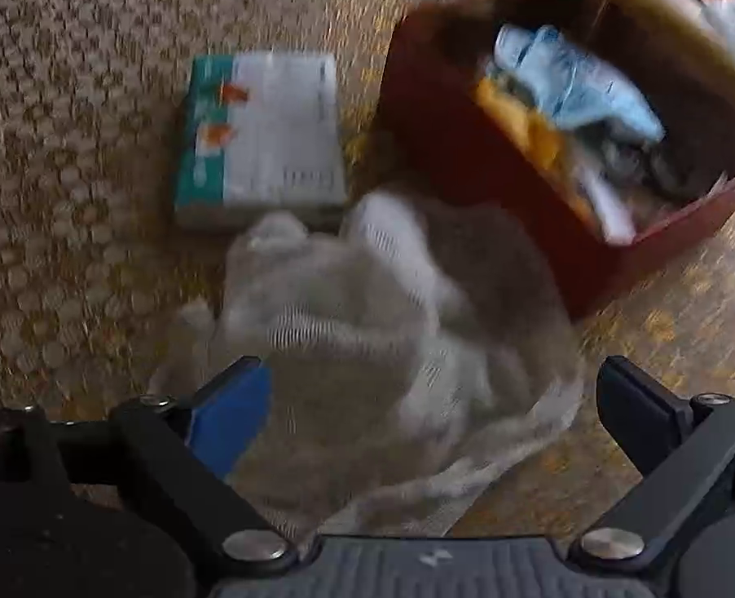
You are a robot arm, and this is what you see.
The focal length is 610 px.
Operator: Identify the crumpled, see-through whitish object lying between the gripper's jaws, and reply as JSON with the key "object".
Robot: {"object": "a piece of sheer mesh or net-like fabric, possibly a mesh bag"}
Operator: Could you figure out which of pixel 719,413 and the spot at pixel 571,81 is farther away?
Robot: spot at pixel 571,81
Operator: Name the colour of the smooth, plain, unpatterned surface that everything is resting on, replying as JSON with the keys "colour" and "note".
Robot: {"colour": "brown and tan", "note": "The surface isn't plain; it has a mottled, repeating pattern."}
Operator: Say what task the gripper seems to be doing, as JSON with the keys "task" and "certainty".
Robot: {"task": "reaching with open jaws to pick up or handle the item in front of it, perhaps to tidy it away", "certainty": "moderate; a single photo doesn't show the end goal"}
